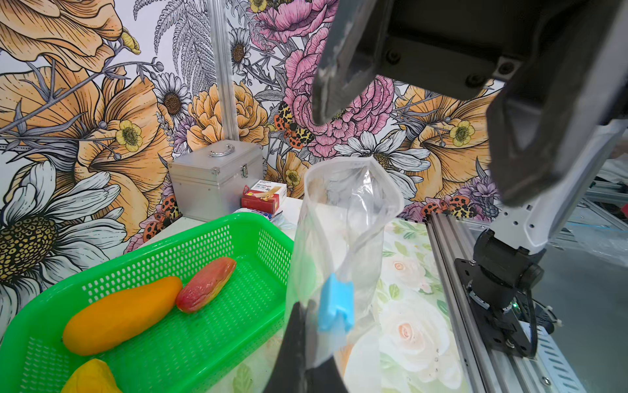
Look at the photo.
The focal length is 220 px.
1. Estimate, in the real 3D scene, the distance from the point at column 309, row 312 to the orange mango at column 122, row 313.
0.404 m
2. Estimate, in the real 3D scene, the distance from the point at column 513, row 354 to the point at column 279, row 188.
0.638 m
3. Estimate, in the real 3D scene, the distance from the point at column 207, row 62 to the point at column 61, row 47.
0.364 m
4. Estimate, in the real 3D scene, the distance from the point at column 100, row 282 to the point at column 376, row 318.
0.477 m
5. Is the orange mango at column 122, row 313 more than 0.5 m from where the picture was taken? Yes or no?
no
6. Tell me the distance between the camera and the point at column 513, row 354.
0.363 m
